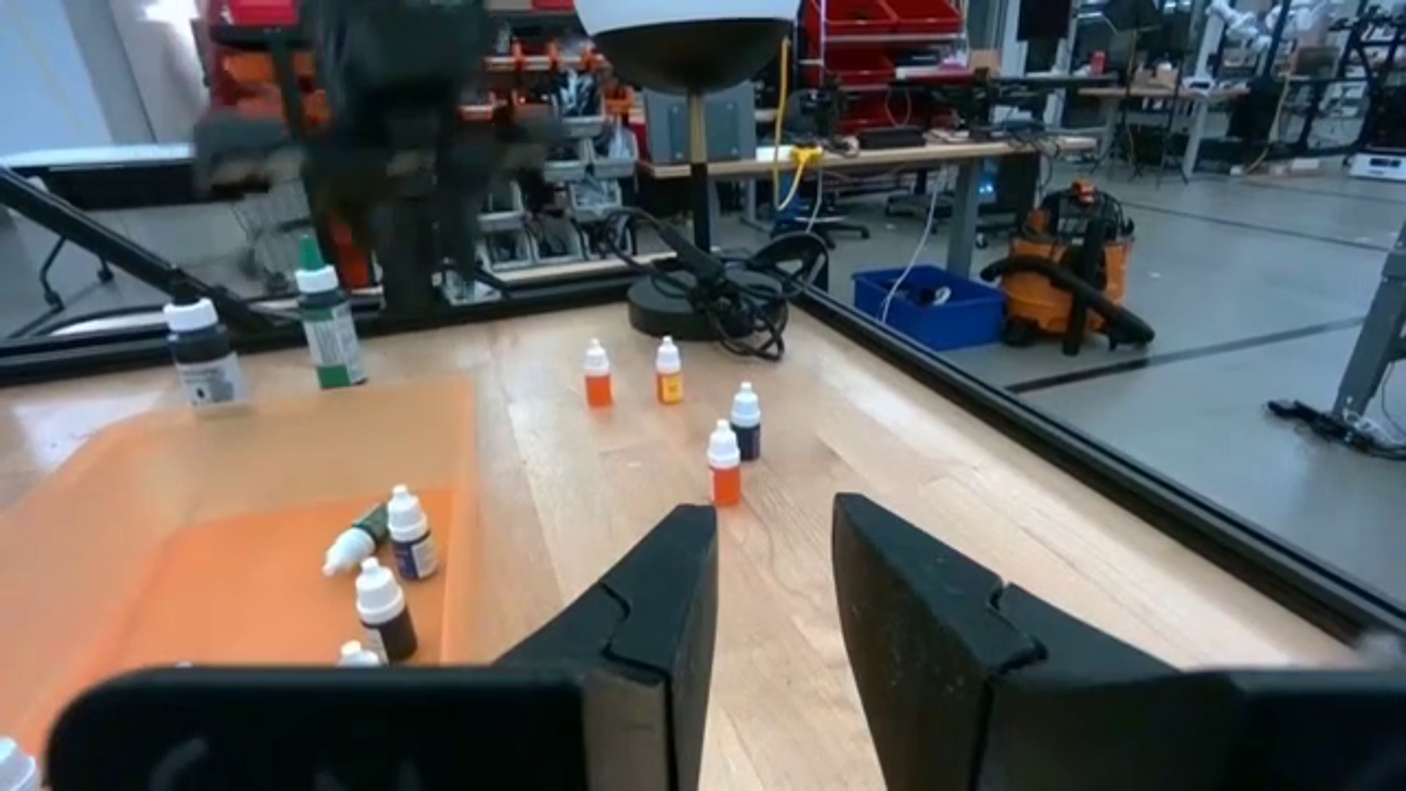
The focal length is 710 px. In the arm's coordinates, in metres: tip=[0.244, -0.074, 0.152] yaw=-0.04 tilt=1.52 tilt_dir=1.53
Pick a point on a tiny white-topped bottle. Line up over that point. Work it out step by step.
Tiny white-topped bottle: pixel (411, 541)
Spot straight below the gripper: below the picture
Gap right in the picture ≈ -0.158 m
Gap up in the picture ≈ 0.192 m
Picture right, in the arm's axes = (cos(yaw), sin(yaw)) = (cos(-0.04), sin(-0.04)) = (0.999, -0.040)
Picture up, in the arm's axes = (-sin(yaw), cos(yaw)) = (0.040, 0.999)
Move = gap right × picture right + gap up × picture up = -0.158 × (0.999, -0.040) + 0.192 × (0.040, 0.999) = (-0.150, 0.198) m
Goal = tip + move = (0.244, -0.074) + (-0.150, 0.198) = (0.094, 0.124) m
Length of the move = √((-0.150)² + 0.198²) = 0.248 m
Already lined up (within 0.02 m)? 0.248 ≥ 0.02, so no
